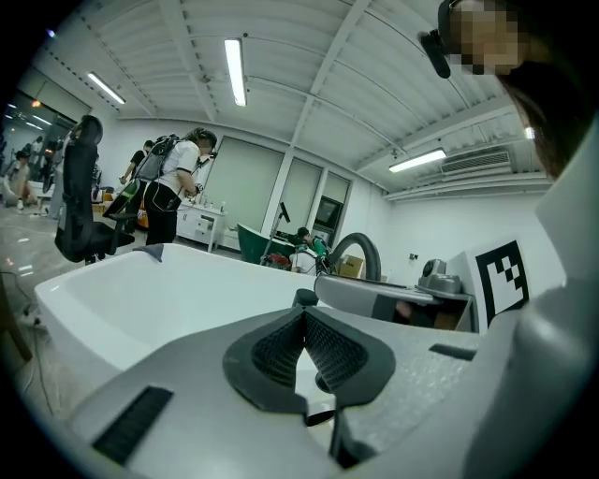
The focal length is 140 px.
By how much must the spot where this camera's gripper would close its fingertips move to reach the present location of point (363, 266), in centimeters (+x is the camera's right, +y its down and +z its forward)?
(109.8, 44.4, 227.7)

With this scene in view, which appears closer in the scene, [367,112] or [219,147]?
[367,112]

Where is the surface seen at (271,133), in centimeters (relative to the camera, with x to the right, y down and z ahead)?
(-66.6, -235.6, 270.5)

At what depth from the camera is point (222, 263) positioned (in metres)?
0.720

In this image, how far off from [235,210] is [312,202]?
1.846 metres

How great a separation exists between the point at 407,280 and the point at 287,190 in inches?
143.69

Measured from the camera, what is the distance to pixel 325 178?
339.2 centimetres

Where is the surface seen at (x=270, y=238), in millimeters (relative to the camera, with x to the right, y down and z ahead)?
(-387, -4, 1755)

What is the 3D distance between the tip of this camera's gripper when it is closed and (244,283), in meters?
0.665

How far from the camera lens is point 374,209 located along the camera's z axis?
376.2cm

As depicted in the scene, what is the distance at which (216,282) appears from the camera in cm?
60.5

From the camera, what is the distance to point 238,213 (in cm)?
304.1

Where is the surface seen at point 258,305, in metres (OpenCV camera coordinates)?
(-0.196, 0.308, 0.598)

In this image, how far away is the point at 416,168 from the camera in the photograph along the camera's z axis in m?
2.439

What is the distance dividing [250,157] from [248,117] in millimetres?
910

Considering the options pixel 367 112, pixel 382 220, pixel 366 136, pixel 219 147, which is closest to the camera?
pixel 367 112

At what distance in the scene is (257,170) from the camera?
3.029 meters

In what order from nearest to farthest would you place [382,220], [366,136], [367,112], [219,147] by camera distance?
1. [367,112]
2. [366,136]
3. [219,147]
4. [382,220]

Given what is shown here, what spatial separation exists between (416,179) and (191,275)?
170.10 inches

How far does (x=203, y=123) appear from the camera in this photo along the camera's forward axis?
2.482 meters

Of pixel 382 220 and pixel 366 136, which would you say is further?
pixel 382 220

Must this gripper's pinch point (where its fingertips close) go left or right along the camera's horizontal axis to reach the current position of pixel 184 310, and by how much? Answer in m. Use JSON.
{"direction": "left", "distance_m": 0.452}

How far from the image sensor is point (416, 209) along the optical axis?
3.076 meters

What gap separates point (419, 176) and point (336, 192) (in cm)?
212.5

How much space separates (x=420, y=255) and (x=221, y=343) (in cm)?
390.6

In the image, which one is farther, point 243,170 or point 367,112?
point 243,170

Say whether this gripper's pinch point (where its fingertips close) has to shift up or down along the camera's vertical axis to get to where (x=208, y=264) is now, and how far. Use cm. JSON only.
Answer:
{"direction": "down", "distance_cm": 8.5}
